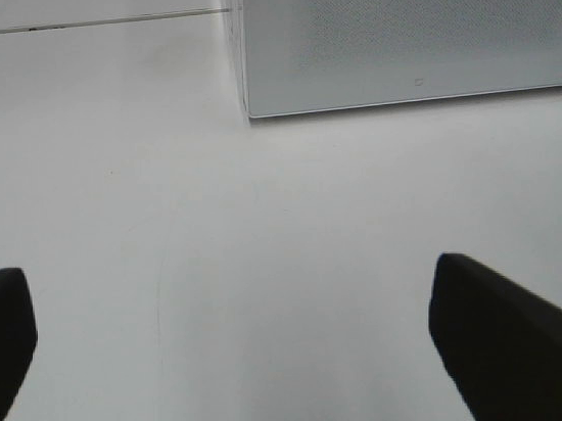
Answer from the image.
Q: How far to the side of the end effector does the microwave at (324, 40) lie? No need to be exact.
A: About 89 millimetres to the right.
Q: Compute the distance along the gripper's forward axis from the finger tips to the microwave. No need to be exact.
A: 380 millimetres or so.
